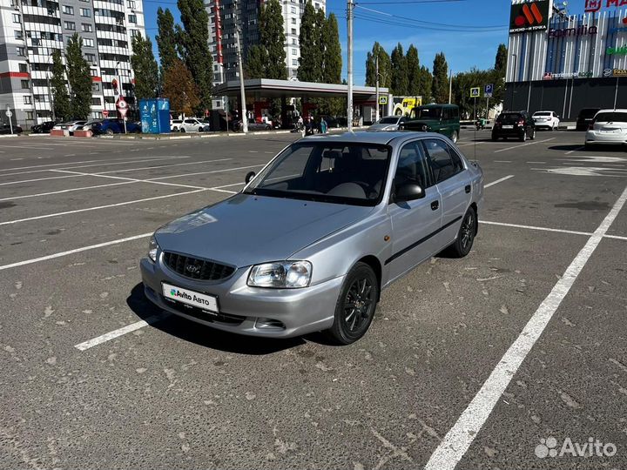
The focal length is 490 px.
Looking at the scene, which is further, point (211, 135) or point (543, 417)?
point (211, 135)

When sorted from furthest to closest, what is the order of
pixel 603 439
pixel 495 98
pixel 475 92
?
pixel 495 98 > pixel 475 92 > pixel 603 439

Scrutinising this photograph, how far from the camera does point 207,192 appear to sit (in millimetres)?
10547

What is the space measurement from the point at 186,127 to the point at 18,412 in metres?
47.7

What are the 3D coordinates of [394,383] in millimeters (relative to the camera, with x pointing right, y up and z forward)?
(519, -946, 3121)

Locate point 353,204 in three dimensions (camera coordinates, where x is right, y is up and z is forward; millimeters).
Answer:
(322, 251, 3977)

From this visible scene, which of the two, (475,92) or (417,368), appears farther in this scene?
(475,92)

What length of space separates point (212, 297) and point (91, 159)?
19.1m

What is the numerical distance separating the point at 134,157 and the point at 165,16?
189 ft

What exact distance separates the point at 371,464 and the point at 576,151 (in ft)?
68.8

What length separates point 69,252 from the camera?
608 centimetres

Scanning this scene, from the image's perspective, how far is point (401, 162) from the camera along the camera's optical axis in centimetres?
441

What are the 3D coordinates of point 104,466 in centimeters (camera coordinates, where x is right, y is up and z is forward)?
(-102, -114, 241)

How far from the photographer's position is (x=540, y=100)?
5425 cm

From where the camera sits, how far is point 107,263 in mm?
5633

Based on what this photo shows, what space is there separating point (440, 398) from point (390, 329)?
0.98 meters

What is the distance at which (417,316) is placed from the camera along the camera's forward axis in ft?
13.5

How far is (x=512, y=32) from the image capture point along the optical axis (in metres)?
54.7

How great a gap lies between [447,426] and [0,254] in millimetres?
5759

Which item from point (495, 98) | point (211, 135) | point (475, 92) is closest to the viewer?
point (475, 92)

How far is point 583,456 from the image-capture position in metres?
2.45

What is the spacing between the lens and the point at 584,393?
2971 millimetres

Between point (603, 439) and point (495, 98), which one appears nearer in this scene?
point (603, 439)
